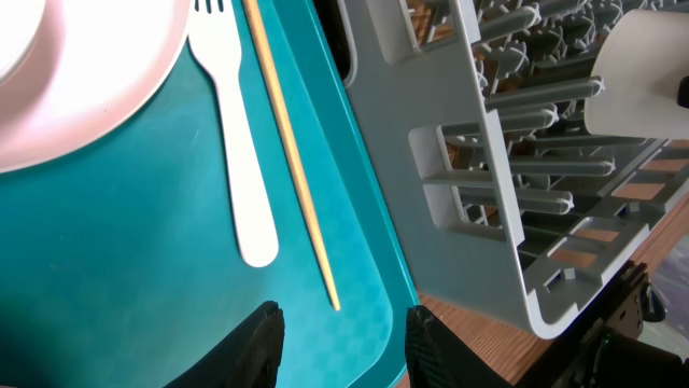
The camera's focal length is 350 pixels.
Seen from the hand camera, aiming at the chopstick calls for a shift up.
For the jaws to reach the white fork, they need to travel 6.6 centimetres left, 6.8 centimetres up and 12.4 centimetres forward.
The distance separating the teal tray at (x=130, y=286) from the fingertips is 13.3 centimetres.
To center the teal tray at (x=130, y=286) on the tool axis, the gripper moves 10.7 centimetres left and 4.5 centimetres down.
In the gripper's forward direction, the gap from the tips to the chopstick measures 13.8 centimetres.
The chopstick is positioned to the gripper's left.
